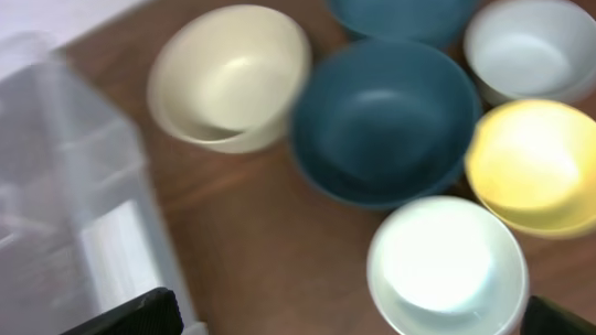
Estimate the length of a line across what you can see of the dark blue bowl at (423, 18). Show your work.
Physical span ≈ 14.2 cm
Edges: (339, 20), (466, 20)
Apparent span = 466 - 339 = 127 px
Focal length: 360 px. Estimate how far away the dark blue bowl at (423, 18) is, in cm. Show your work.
Distance = focal length * physical span / apparent span = 360 * 14.2 / 127 = 40.3 cm
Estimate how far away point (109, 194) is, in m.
0.40
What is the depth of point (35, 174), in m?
0.43
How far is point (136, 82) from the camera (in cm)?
46.4
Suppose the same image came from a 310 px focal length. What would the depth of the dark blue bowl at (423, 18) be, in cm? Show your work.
Distance = focal length * physical span / apparent span = 310 * 14.2 / 127 = 34.7 cm
